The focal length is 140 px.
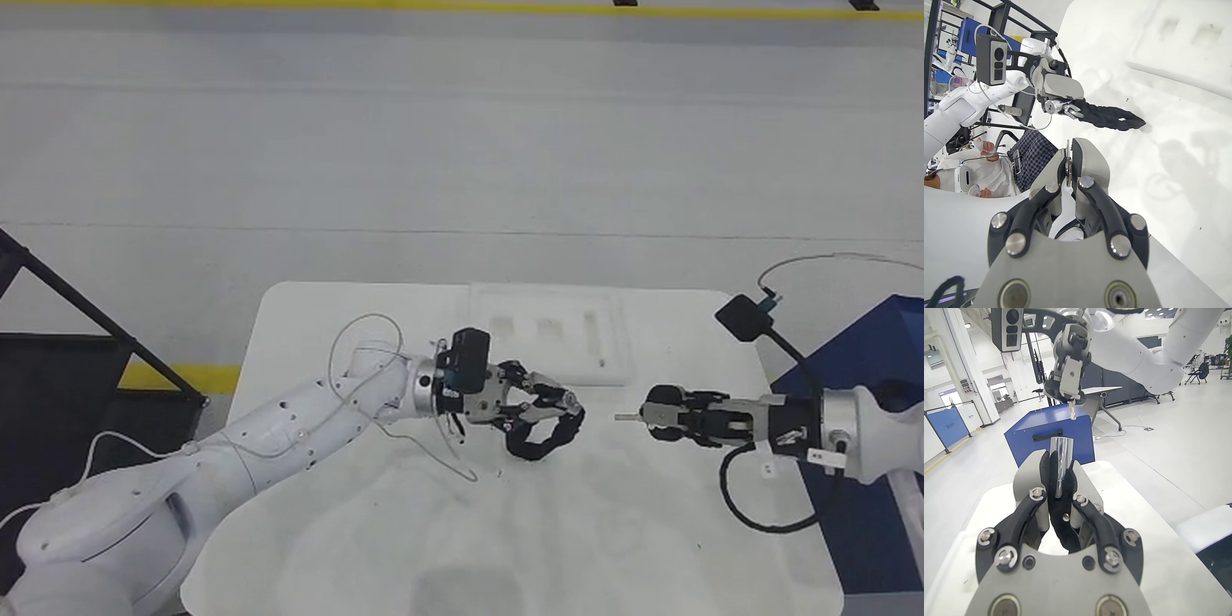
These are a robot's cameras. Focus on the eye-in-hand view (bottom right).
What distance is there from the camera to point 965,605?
220 millimetres

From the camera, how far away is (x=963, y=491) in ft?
5.549

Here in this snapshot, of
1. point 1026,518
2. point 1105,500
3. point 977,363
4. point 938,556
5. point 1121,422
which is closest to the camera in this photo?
point 1026,518

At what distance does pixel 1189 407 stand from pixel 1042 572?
4077mm

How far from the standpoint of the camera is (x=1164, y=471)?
4.987ft

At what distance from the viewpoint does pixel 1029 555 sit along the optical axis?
5.9cm

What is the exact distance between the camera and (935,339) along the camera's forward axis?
10.801 ft

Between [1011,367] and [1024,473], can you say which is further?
[1011,367]

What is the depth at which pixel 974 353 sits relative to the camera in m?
4.258

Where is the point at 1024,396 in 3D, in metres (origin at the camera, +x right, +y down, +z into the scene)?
(-2.535, -3.142, 6.388)

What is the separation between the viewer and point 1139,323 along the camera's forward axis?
4.765 meters

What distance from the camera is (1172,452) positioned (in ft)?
5.875

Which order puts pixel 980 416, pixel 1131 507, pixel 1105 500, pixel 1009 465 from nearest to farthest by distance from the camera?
pixel 1131 507
pixel 1105 500
pixel 1009 465
pixel 980 416

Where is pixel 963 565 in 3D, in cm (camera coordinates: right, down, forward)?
(-28.3, 25.9, 29.3)

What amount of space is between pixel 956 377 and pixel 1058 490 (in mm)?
6384

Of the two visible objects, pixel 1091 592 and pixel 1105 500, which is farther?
pixel 1105 500

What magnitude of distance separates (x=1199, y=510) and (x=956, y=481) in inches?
116.13

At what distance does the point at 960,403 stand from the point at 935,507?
4722 mm

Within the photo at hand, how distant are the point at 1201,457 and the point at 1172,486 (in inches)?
26.18

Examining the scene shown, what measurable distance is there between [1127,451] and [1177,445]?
0.619m

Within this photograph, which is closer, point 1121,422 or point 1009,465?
point 1009,465

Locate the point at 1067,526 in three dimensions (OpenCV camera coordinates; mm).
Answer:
(-8, 50, 107)

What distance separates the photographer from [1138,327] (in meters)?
4.812
